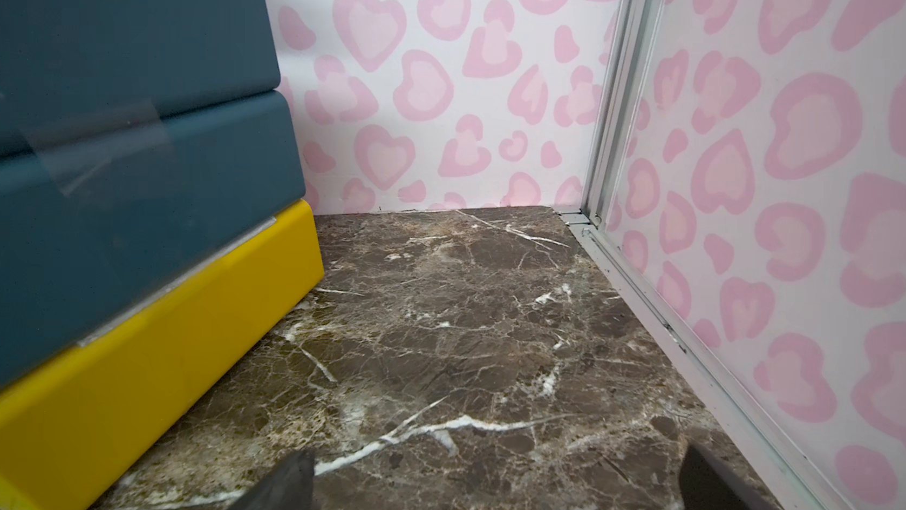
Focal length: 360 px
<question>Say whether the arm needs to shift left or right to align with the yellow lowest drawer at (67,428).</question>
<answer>left</answer>
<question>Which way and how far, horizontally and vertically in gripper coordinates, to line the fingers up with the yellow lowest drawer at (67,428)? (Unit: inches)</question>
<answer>7.5 in to the left and 1.8 in down</answer>
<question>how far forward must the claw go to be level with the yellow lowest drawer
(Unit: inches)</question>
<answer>2.0 in</answer>
